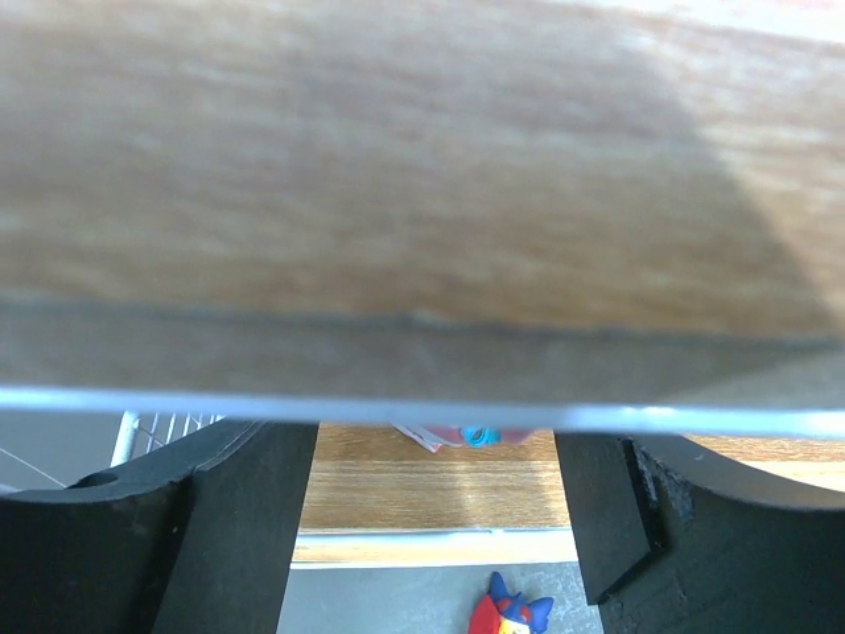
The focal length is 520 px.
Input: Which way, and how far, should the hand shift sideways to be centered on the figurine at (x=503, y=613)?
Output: Close to 5.1 centimeters to the right.
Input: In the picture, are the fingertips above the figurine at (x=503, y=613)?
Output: Yes.
